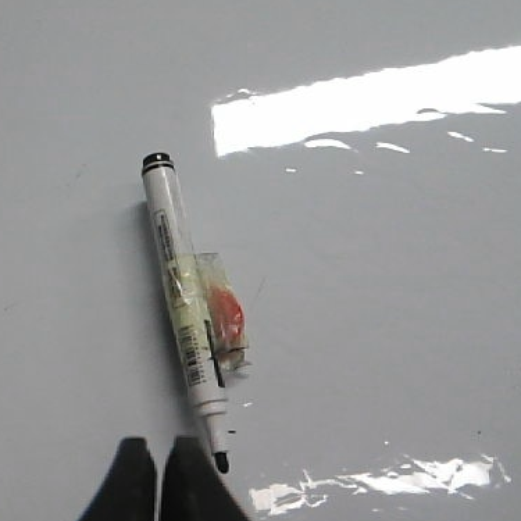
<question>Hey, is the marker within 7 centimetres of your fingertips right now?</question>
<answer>No.</answer>
